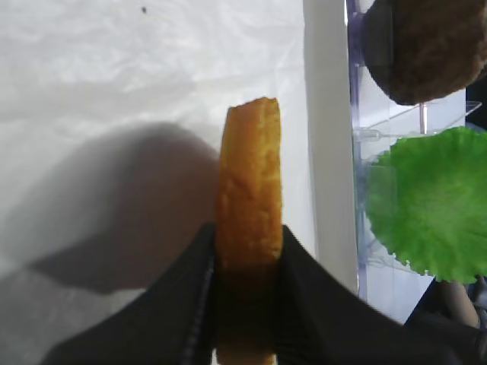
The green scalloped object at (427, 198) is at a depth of 0.29 metres.
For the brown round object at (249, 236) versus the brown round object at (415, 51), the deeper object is the brown round object at (415, 51).
